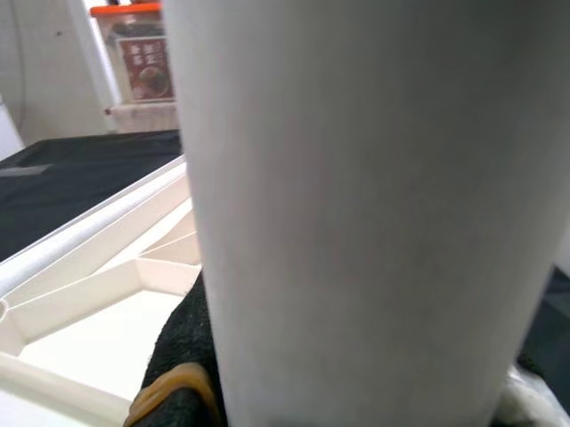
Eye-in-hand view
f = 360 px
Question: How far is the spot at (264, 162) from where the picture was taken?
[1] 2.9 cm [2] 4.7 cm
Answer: 2

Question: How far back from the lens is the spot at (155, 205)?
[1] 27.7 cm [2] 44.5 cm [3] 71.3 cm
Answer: 2

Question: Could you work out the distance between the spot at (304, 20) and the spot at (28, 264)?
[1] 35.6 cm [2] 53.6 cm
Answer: 1

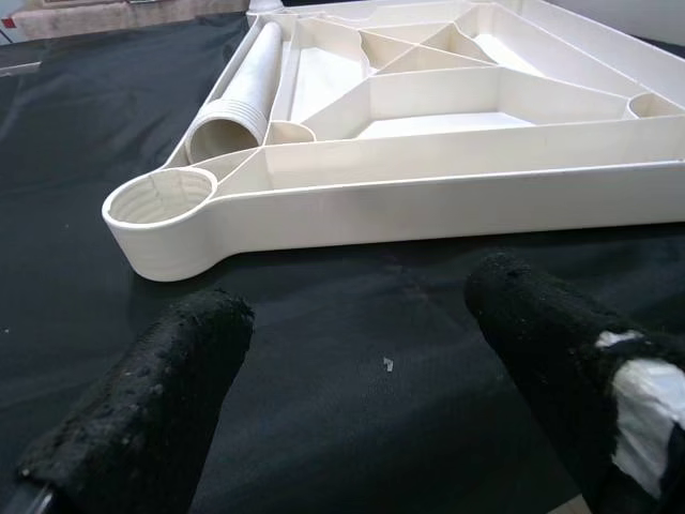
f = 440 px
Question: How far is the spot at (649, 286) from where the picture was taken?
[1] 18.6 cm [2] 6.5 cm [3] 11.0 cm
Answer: 1

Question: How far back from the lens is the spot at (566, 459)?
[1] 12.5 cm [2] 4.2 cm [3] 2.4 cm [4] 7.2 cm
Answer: 4

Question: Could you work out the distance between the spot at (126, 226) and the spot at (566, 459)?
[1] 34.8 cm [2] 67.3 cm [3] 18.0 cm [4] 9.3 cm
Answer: 3

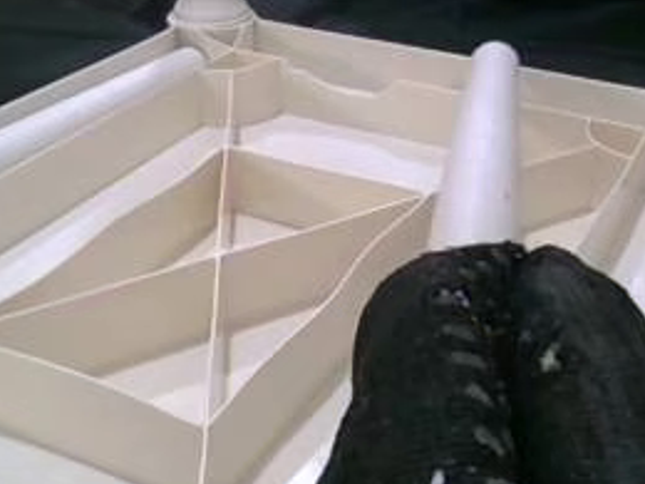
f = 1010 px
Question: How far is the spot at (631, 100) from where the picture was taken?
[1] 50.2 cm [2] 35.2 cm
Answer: 1

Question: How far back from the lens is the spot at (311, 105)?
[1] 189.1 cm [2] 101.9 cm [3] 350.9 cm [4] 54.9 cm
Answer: 4

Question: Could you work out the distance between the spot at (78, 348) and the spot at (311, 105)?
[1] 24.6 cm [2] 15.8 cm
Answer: 1

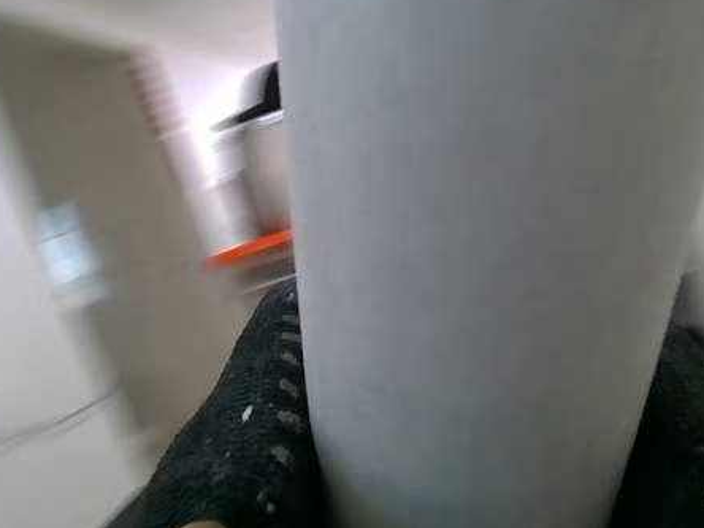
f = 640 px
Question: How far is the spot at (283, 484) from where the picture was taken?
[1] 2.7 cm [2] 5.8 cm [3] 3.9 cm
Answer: 2

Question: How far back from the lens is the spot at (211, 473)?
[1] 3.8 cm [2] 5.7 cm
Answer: 2

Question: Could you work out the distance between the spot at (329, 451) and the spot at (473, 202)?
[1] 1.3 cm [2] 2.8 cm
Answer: 2

